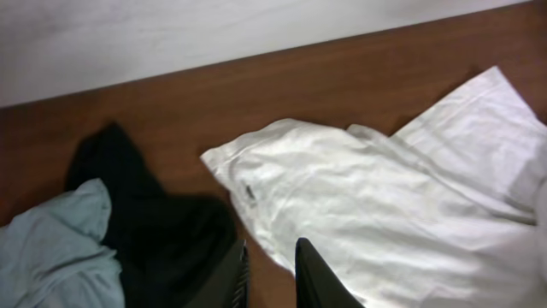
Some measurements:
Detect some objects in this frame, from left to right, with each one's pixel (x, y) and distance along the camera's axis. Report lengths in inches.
1. white cloth: [52, 255], 12.3 in
2. black cloth: [167, 247], 12.4 in
3. white cloth: [438, 212], 12.9 in

